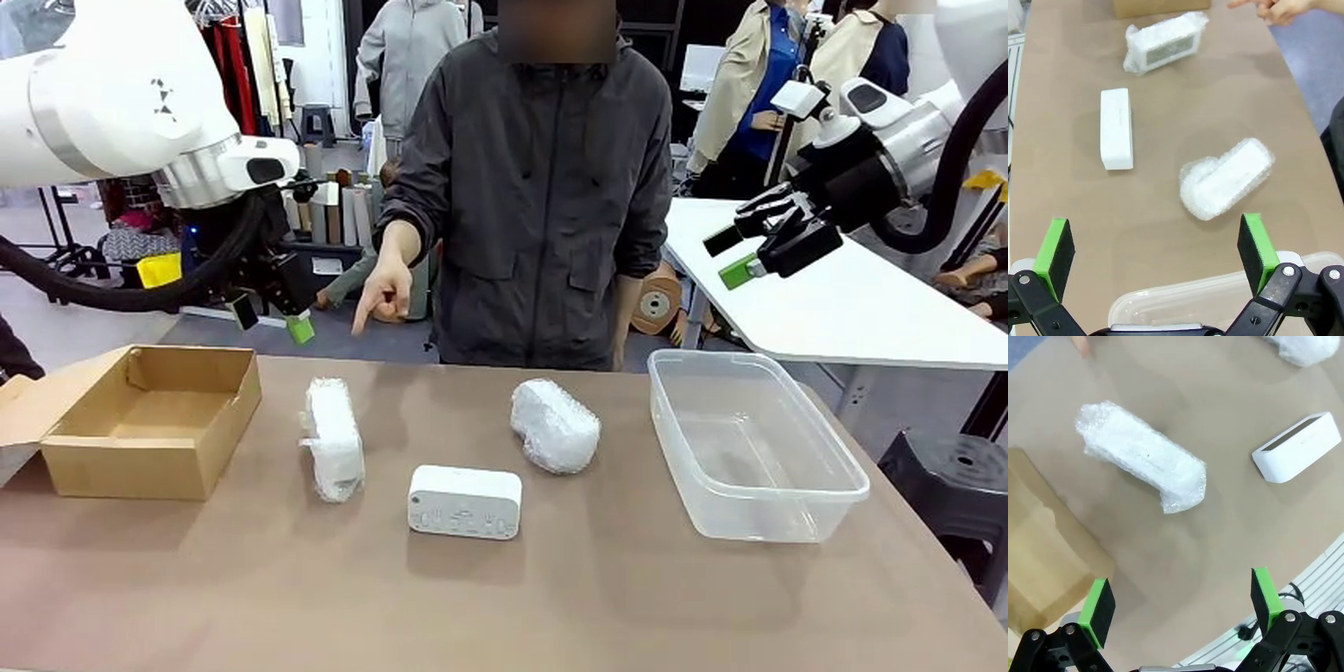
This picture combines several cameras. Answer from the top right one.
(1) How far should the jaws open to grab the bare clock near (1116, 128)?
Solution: 5.1 cm
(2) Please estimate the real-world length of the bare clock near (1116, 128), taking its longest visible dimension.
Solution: 13.8 cm
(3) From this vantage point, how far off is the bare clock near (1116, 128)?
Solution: 50.5 cm
